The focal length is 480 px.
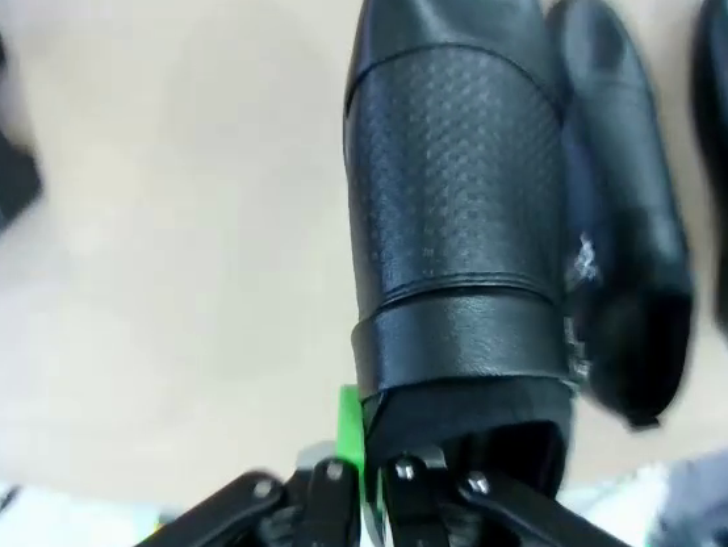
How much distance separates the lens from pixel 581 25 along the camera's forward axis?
22.1 cm

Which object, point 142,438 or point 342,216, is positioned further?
point 142,438

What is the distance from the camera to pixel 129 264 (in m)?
0.348

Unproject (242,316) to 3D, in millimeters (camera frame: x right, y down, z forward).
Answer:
(-93, 32, 355)

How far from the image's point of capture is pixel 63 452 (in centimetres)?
46.6

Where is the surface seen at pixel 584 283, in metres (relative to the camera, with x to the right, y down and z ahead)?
(0.118, 0.005, 0.237)

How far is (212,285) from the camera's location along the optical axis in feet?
1.141

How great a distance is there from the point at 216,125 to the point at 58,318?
248 mm

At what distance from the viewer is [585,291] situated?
23.7 cm

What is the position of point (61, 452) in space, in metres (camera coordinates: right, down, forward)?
(-0.366, 0.215, 0.466)

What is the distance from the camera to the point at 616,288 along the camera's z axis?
8.59 inches

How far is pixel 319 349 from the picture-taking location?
360 mm

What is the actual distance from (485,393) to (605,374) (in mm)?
176

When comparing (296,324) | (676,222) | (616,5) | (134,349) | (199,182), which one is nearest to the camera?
(676,222)

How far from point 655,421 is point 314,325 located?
0.245m

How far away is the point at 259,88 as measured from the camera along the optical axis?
286mm

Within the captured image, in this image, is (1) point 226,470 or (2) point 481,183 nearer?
(2) point 481,183

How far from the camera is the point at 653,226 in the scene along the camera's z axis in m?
0.211

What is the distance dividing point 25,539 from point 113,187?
93.7cm

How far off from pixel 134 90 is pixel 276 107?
0.351ft

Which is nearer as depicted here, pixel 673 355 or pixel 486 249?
pixel 486 249

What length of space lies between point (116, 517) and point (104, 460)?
0.393 metres

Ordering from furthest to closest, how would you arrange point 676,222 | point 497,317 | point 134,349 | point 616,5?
point 134,349 → point 616,5 → point 676,222 → point 497,317
